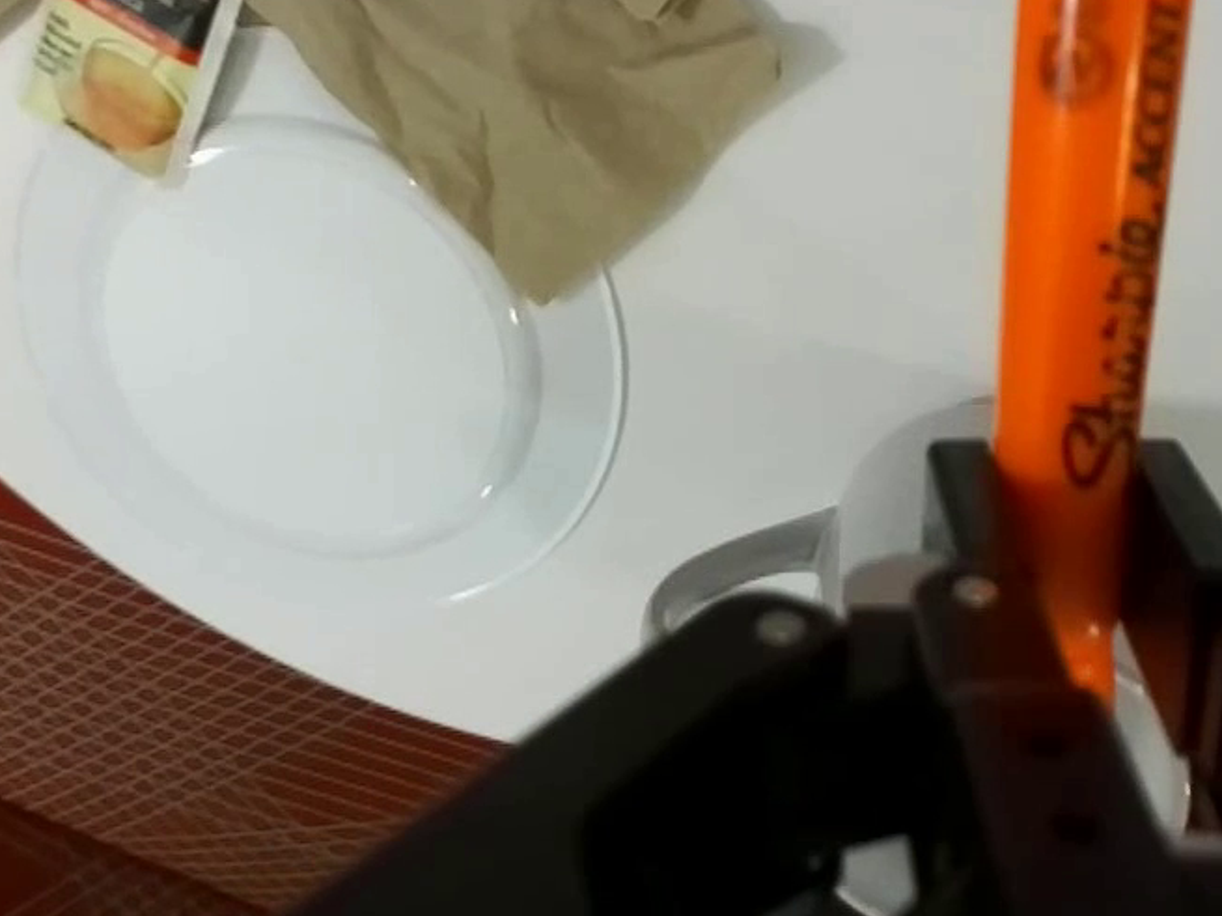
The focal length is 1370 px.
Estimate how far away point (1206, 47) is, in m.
0.35
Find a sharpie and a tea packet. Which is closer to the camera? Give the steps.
Sharpie: pixel (1101, 155), depth ~ 13.3 cm
Tea packet: pixel (131, 43), depth ~ 36.3 cm
Comparison: 13.3 < 36.3
Closer to the camera: sharpie
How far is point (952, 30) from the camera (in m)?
0.35
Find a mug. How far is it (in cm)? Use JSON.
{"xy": [888, 502], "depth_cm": 34.2}
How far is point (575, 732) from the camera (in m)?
0.11
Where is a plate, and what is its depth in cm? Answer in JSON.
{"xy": [318, 351], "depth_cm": 40.5}
